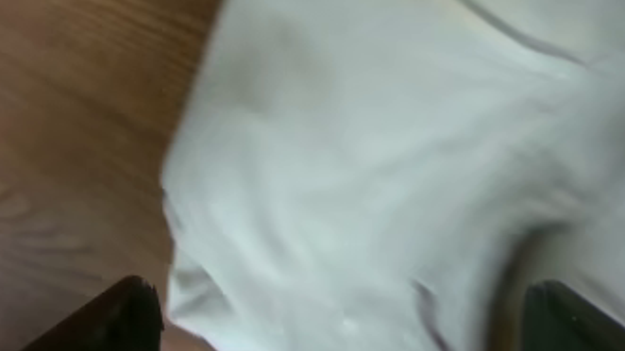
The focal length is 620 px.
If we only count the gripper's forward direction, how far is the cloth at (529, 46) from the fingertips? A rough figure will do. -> 5in
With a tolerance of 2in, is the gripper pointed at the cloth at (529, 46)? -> no
